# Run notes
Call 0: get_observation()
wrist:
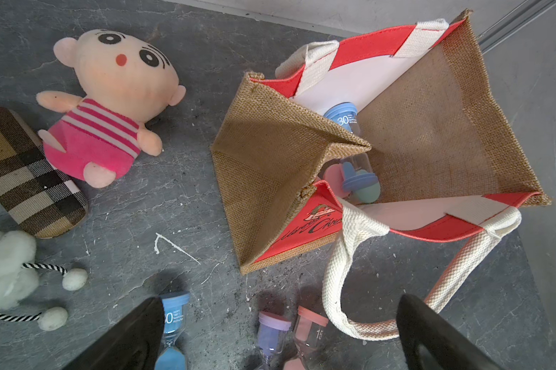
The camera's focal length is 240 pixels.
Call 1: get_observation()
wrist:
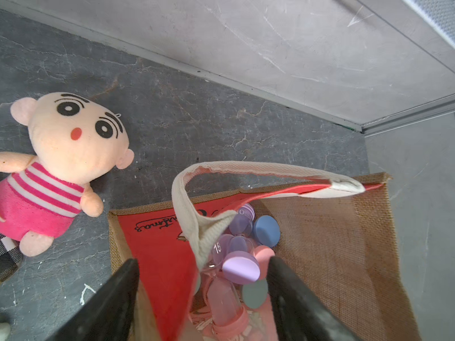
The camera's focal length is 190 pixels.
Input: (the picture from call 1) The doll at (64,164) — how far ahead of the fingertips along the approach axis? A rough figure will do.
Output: Approximately 13 centimetres
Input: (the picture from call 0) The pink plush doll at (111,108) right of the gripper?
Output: Nope
